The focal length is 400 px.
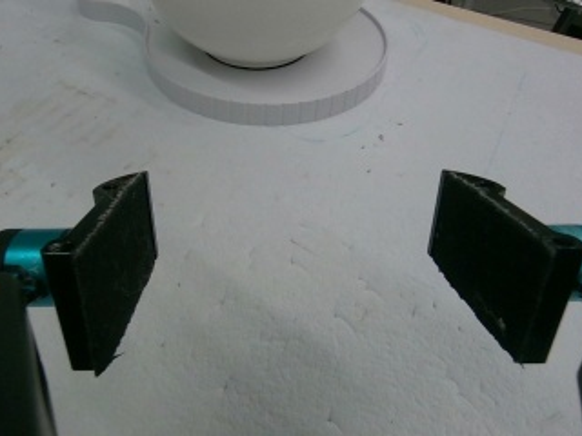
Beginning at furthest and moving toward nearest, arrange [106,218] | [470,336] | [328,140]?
[328,140] → [470,336] → [106,218]

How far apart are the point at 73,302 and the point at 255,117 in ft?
0.579

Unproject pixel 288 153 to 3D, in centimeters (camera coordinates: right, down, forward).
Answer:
(-0.2, -3.5, 21.8)

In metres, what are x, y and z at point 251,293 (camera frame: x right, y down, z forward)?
(-0.016, 0.031, 0.162)

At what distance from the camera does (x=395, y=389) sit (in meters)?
0.143

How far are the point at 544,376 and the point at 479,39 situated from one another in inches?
10.44

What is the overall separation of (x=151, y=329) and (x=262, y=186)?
0.289ft

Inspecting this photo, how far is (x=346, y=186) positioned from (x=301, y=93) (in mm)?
67

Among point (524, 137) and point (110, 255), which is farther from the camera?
point (524, 137)

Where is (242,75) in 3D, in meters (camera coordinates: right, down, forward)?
(-0.030, -0.087, 0.239)

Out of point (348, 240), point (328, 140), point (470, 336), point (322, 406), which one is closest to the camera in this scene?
point (322, 406)

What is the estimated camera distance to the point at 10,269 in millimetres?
74

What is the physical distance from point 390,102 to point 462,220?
0.563 feet

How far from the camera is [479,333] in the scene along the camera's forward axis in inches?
6.28

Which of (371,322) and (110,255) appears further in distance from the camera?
(371,322)

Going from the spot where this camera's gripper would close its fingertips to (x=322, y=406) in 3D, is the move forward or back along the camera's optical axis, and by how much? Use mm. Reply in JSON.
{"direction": "forward", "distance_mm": 25}

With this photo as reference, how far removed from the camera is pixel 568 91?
276 millimetres

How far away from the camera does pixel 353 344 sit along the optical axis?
0.501 feet

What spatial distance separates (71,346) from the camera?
7.1cm

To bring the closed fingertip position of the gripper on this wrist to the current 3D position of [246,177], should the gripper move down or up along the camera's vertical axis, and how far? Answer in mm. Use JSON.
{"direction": "up", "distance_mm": 28}

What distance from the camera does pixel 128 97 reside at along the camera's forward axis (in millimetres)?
239

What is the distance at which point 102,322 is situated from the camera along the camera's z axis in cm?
7.6

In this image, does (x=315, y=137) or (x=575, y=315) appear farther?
(x=315, y=137)

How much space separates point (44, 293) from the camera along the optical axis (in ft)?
0.244

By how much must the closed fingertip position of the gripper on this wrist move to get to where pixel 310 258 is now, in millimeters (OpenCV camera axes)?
(8, 12, 63)

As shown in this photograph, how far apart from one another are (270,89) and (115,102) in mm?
95

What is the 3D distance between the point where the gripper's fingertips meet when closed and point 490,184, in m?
0.053
